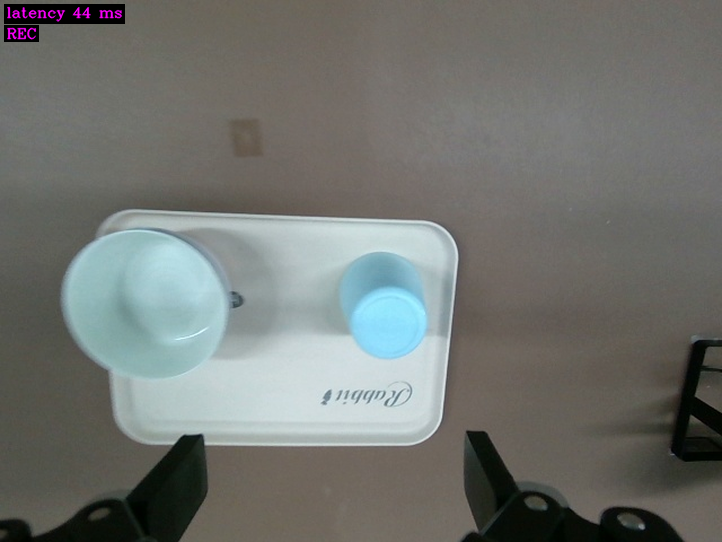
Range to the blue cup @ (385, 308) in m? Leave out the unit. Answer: 0.304
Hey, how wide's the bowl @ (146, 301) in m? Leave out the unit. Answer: 0.122
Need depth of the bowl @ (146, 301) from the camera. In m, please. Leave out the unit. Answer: 0.371
